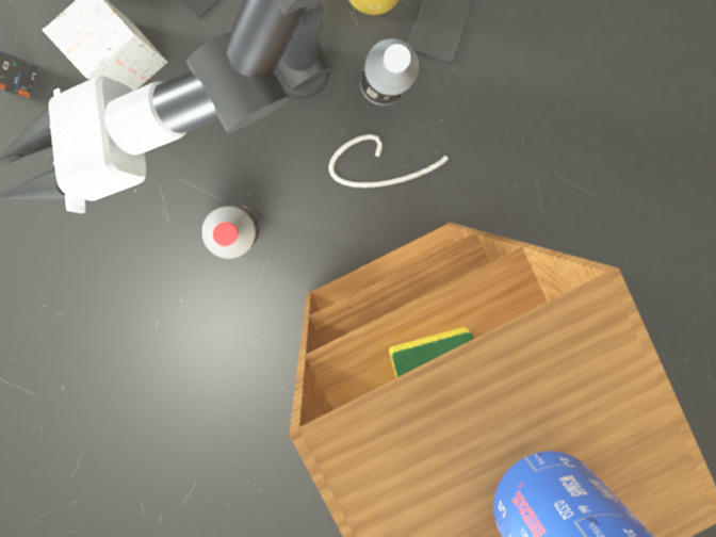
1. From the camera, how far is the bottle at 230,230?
96.0 centimetres
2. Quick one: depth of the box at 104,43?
87.9 centimetres
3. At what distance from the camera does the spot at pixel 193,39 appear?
106.6 centimetres
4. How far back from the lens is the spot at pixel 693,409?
115.8 centimetres
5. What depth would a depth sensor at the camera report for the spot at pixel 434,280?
89.8 centimetres
